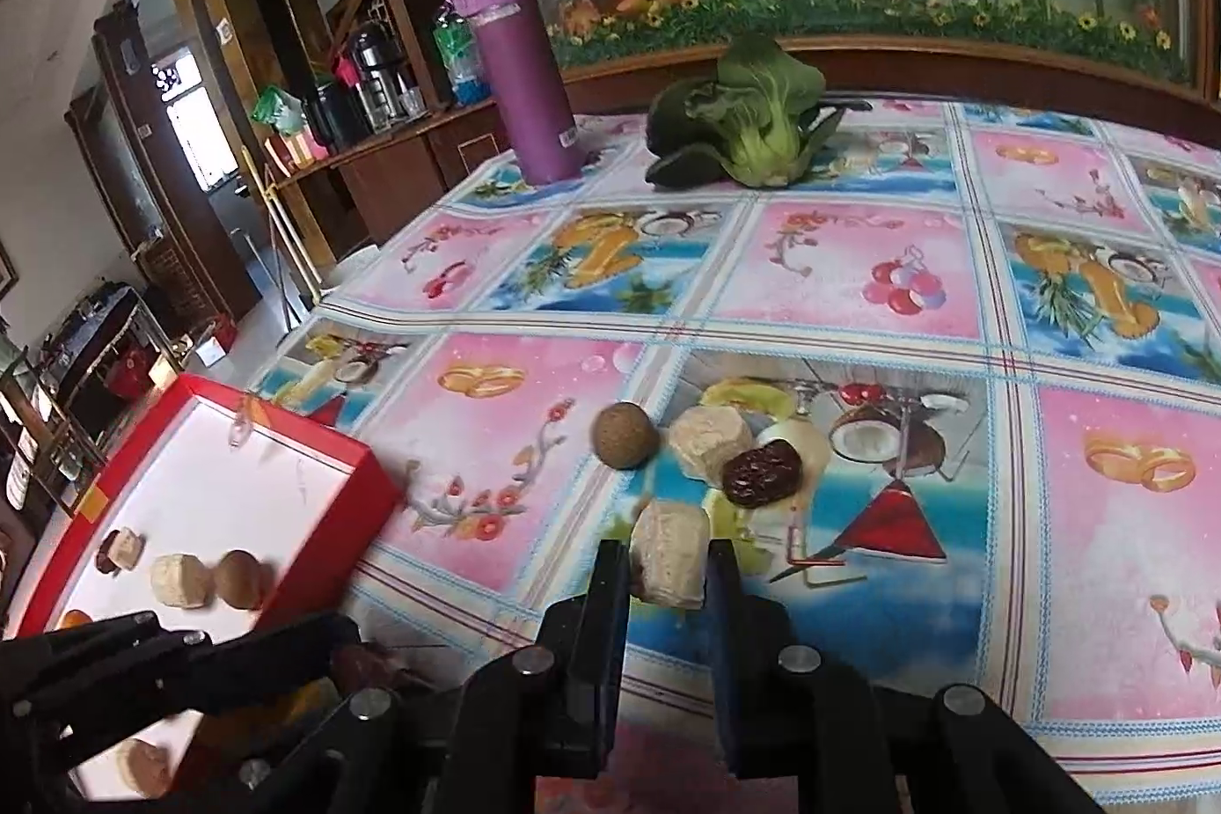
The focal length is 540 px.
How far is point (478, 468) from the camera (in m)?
0.210
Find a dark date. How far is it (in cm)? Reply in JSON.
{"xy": [764, 473], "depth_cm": 16.1}
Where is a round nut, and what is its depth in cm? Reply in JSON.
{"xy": [624, 434], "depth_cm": 18.4}
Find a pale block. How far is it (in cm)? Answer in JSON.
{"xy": [672, 546], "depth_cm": 12.3}
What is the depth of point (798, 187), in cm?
33.4
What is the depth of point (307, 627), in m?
0.112
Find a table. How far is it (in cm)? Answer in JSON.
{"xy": [1112, 524], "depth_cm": 13.0}
